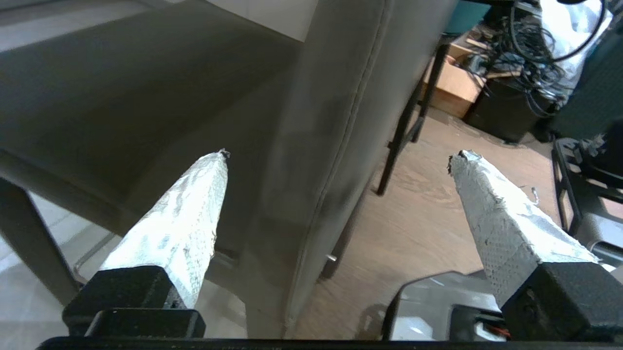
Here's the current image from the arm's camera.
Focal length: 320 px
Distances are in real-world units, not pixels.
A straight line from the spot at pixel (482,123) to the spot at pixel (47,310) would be 5.5 feet long.
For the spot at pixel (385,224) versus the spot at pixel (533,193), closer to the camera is the spot at pixel (385,224).
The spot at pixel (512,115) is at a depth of 4.5 feet.
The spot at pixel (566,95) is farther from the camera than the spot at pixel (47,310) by 2.1 feet.
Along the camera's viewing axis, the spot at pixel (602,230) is 1.4 feet out.
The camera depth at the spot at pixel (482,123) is 4.8 feet.
